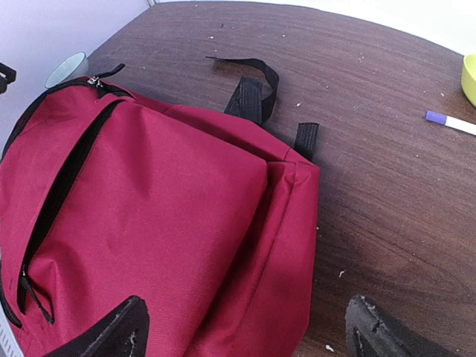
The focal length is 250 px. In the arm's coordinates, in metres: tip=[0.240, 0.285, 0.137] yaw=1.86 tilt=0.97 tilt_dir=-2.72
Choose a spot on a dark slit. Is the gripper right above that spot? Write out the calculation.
Dark slit: pixel (71, 178)
Going straight down, the gripper lands at: (263, 312)
Offset right in the picture ≈ -0.153 m
Offset up in the picture ≈ 0.092 m
Picture right, in the arm's axes = (cos(yaw), sin(yaw)) = (cos(1.86), sin(1.86)) = (-0.285, 0.958)
Picture up, in the arm's axes = (-sin(yaw), cos(yaw)) = (-0.958, -0.285)
Move = offset right × picture right + offset up × picture up = -0.153 × (-0.285, 0.958) + 0.092 × (-0.958, -0.285) = (-0.045, -0.173) m
Goal = tip + move = (0.240, 0.285) + (-0.045, -0.173) = (0.195, 0.112) m
Length of the move = √((-0.045)² + (-0.173)²) = 0.179 m
Lined up (within 0.02 m)? 0.179 ≥ 0.02, so no
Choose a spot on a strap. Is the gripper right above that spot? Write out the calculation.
Strap: pixel (253, 85)
Going straight down, the gripper lands at: (263, 312)
Offset right in the picture ≈ -0.001 m
Offset up in the picture ≈ 0.224 m
Picture right, in the arm's axes = (cos(yaw), sin(yaw)) = (cos(1.86), sin(1.86)) = (-0.285, 0.958)
Picture up, in the arm's axes = (-sin(yaw), cos(yaw)) = (-0.958, -0.285)
Move = offset right × picture right + offset up × picture up = -0.001 × (-0.285, 0.958) + 0.224 × (-0.958, -0.285) = (-0.214, -0.065) m
Goal = tip + move = (0.240, 0.285) + (-0.214, -0.065) = (0.026, 0.220) m
Length of the move = √((-0.214)² + (-0.065)²) = 0.224 m
Lined up (within 0.02 m)? 0.224 ≥ 0.02, so no
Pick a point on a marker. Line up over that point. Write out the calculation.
Marker: pixel (450, 122)
Going straight down, the gripper lands at: (263, 312)
Offset right in the picture ≈ 0.251 m
Offset up in the picture ≈ 0.183 m
Picture right, in the arm's axes = (cos(yaw), sin(yaw)) = (cos(1.86), sin(1.86)) = (-0.285, 0.958)
Picture up, in the arm's axes = (-sin(yaw), cos(yaw)) = (-0.958, -0.285)
Move = offset right × picture right + offset up × picture up = 0.251 × (-0.285, 0.958) + 0.183 × (-0.958, -0.285) = (-0.247, 0.188) m
Goal = tip + move = (0.240, 0.285) + (-0.247, 0.188) = (-0.007, 0.473) m
Length of the move = √((-0.247)² + 0.188²) = 0.310 m
Already lined up (within 0.02 m)? 0.310 ≥ 0.02, so no
